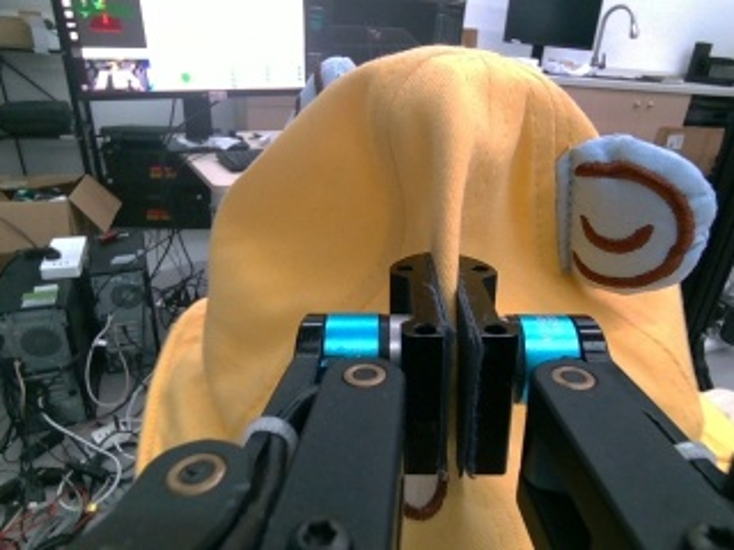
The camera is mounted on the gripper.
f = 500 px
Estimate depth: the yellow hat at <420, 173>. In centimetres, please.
13.0 cm.
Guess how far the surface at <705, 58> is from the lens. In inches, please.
119.7 in.
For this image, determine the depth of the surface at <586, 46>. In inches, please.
113.5 in.
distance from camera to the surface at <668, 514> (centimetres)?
4.7 cm.
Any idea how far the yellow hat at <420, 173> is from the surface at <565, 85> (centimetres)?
288.7 cm.
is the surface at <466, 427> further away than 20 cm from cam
No.
